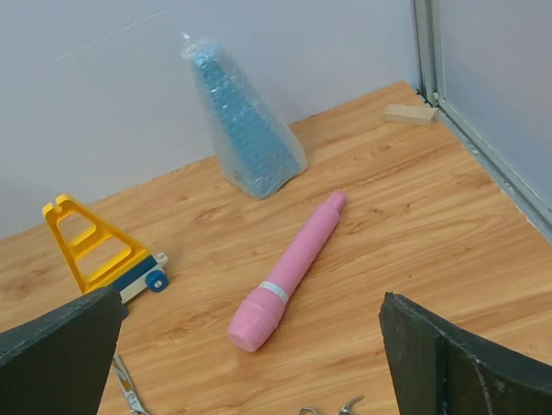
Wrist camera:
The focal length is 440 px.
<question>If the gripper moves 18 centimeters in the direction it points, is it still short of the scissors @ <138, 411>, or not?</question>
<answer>No.</answer>
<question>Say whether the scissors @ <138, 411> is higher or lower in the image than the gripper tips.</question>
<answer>Lower.</answer>
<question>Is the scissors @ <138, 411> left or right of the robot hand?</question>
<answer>left</answer>
